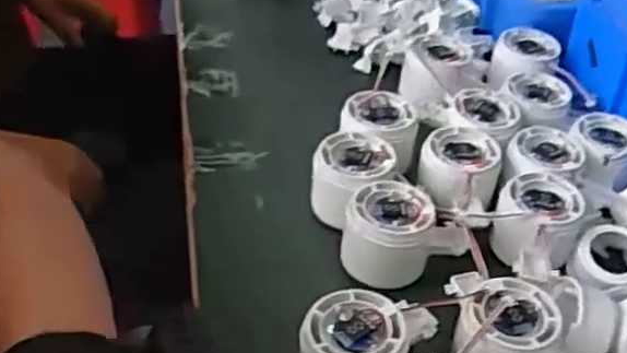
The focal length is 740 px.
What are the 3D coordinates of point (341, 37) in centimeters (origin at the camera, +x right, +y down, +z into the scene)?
(2.8, -13.2, 72.1)

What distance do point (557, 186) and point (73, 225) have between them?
31.7 cm

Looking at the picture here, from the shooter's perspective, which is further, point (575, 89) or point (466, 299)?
point (575, 89)

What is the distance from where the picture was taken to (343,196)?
50.8cm

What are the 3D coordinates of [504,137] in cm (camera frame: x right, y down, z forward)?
(14.3, -3.0, 55.1)

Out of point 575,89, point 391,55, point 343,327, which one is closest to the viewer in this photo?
point 343,327

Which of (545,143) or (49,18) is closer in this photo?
(545,143)

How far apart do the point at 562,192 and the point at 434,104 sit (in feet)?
0.48

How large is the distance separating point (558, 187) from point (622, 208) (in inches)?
2.02

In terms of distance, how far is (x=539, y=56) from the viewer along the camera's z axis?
0.64 metres

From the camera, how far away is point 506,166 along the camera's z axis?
1.709 feet

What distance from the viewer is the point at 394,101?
57.4cm

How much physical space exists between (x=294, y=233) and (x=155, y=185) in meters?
0.20

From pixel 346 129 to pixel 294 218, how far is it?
7.7cm

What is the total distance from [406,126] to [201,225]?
0.548ft

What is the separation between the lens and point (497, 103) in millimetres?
581

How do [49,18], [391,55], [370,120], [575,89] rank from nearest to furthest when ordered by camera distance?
[370,120] < [575,89] < [391,55] < [49,18]

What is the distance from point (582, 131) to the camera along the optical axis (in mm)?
561

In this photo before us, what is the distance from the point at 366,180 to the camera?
0.50 metres

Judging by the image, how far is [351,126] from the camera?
54.7 cm

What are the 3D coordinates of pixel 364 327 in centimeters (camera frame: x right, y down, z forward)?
(2.8, 8.3, 40.3)

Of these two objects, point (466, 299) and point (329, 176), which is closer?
point (466, 299)

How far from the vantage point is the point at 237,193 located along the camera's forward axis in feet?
1.85
